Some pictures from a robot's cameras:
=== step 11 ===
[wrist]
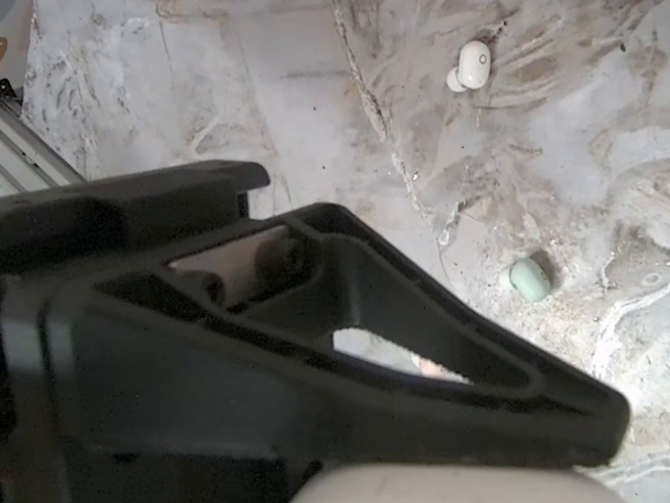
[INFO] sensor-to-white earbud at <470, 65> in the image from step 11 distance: 33 centimeters
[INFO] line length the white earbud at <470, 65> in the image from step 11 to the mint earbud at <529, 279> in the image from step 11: 11 centimeters
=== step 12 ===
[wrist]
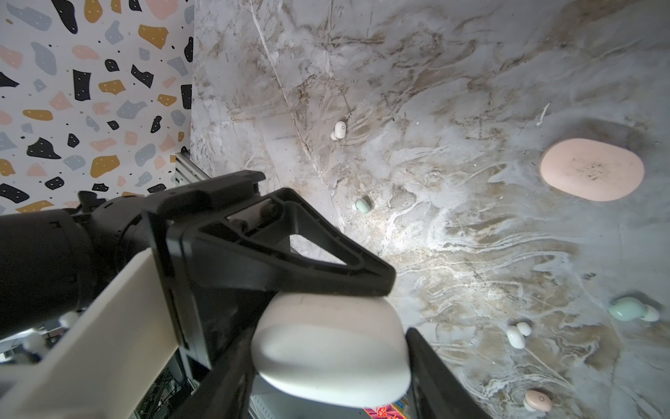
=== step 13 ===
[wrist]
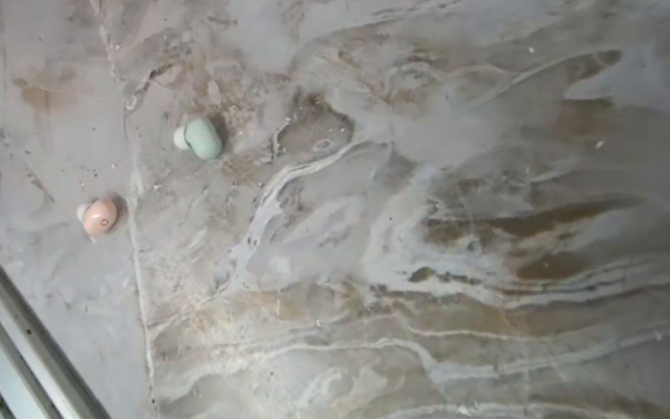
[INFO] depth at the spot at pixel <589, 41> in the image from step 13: 23 centimeters
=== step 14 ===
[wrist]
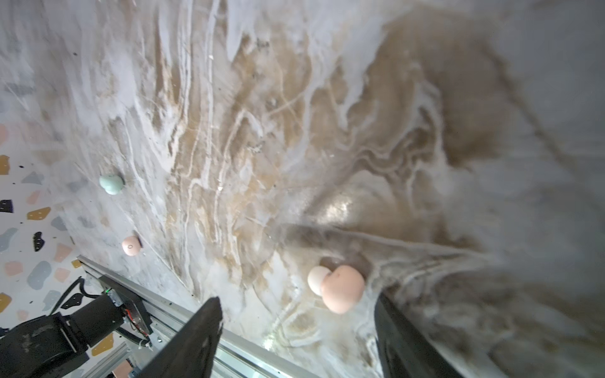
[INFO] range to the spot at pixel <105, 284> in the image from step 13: 27 centimeters
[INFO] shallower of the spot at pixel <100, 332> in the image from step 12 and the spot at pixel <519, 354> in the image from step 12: The spot at pixel <100, 332> in the image from step 12
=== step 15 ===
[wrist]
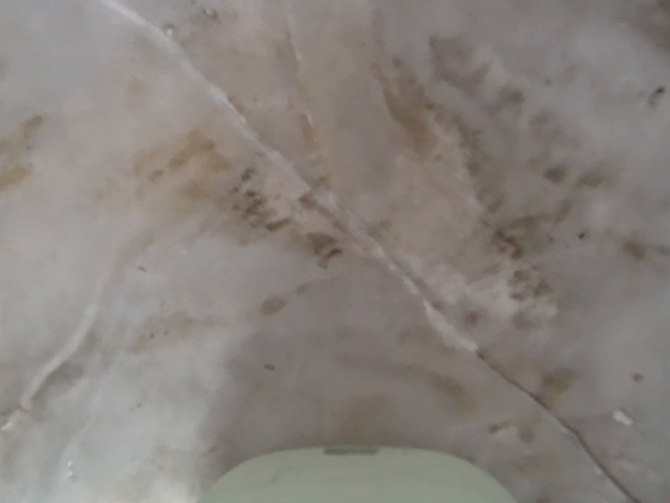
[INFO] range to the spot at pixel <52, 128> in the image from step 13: 29 centimeters
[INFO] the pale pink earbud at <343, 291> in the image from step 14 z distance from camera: 9 centimeters
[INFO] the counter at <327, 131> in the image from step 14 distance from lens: 8 centimeters
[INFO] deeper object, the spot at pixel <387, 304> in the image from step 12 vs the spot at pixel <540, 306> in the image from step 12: The spot at pixel <540, 306> in the image from step 12
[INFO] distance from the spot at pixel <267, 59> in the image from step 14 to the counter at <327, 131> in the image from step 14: 4 centimeters
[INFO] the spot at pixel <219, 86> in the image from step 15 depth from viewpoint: 10 centimeters
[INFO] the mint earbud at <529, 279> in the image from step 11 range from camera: 32 centimeters
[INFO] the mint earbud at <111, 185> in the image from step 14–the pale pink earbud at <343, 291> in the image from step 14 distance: 23 centimeters
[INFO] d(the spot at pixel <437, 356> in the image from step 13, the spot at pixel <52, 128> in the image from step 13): 24 centimeters
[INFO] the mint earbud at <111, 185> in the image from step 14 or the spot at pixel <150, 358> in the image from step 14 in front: The mint earbud at <111, 185> in the image from step 14
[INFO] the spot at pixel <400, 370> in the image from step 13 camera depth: 23 centimeters
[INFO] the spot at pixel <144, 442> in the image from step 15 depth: 11 centimeters
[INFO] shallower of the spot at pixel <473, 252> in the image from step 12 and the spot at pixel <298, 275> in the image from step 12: The spot at pixel <298, 275> in the image from step 12
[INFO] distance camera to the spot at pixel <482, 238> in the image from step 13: 23 centimeters
